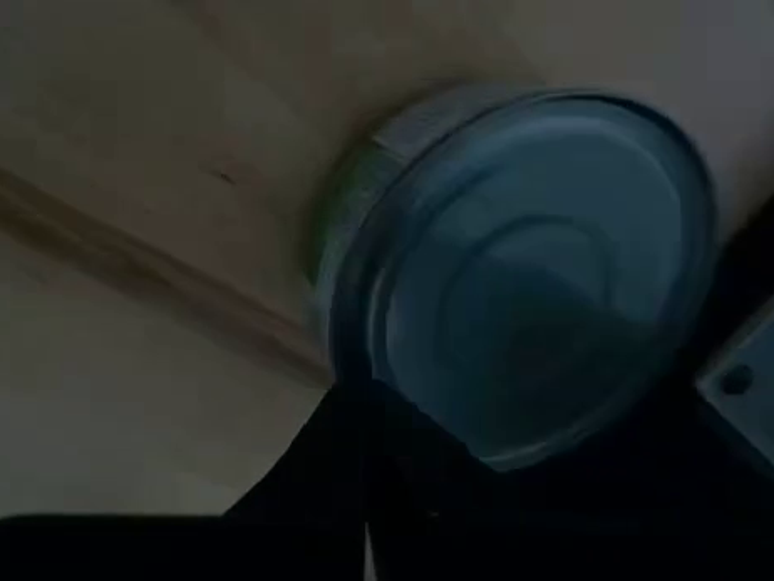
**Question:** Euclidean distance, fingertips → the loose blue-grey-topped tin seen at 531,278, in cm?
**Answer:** 4.1 cm.

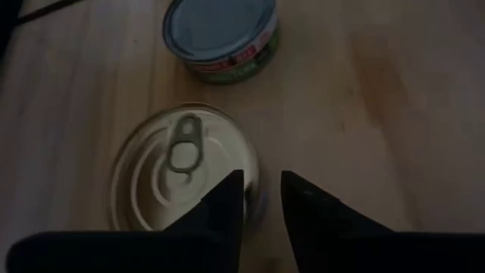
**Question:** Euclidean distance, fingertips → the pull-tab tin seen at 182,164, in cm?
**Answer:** 4.8 cm.

